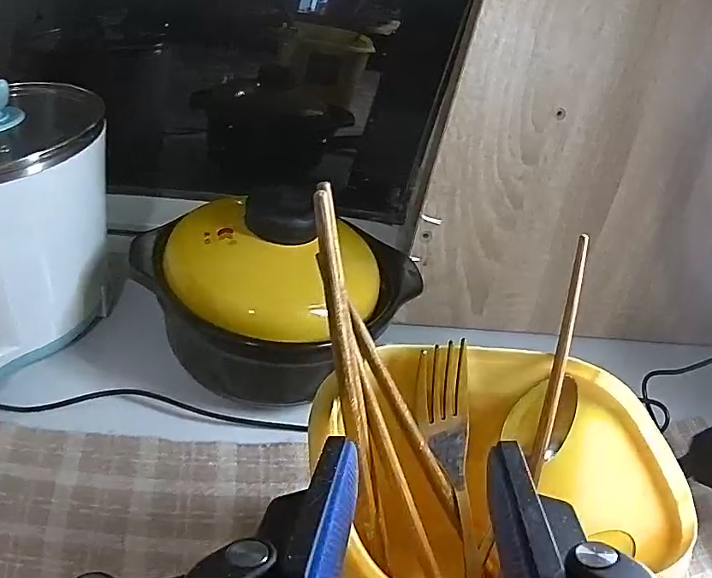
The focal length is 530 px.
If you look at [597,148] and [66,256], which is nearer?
[66,256]

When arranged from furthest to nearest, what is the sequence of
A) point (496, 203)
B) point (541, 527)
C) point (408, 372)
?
point (496, 203) → point (408, 372) → point (541, 527)

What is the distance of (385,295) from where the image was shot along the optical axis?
35.1 cm

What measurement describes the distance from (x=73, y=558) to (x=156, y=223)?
12.31 inches

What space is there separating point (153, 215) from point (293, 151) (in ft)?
0.472

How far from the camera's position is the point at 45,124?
28.4 cm

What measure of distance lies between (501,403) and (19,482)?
27.2 centimetres

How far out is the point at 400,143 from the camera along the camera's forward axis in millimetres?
488

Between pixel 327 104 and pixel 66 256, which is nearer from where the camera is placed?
pixel 66 256

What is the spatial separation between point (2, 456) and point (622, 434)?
1.114 ft

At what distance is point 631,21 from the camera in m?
0.337

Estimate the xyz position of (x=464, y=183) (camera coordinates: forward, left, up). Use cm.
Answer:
(39.1, -8.1, 8.1)

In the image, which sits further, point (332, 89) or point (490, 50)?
point (332, 89)

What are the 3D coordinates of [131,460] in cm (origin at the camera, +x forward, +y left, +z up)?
(28.3, 13.6, -9.9)

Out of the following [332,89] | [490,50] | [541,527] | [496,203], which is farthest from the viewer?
[332,89]

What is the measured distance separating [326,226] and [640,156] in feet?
1.198

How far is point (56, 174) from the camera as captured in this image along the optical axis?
267 mm

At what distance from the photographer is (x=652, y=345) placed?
51.7 cm

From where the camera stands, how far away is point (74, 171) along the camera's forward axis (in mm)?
281

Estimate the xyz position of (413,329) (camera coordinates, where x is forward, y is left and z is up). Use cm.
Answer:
(44.7, -4.9, -3.4)

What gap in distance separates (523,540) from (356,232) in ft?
1.054

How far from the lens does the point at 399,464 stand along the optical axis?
202 millimetres

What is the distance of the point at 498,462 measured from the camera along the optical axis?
10.4cm
